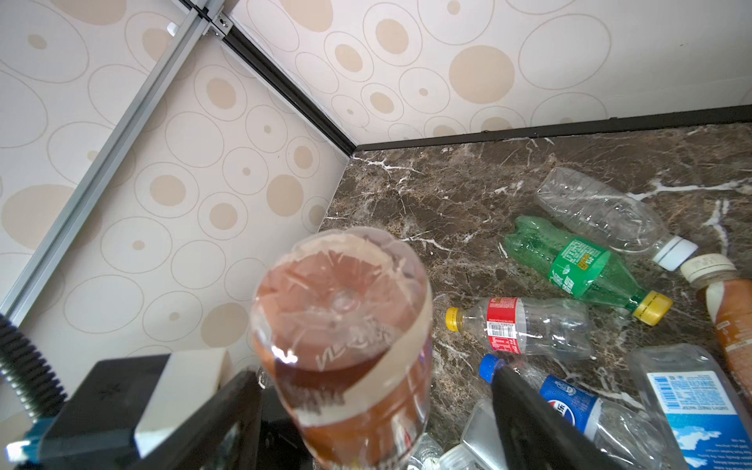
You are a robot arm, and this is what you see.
the green bottle left/right from fingers (millimeters) = right 223
the green bottle approach depth from the jaw tips (millimeters) = 175
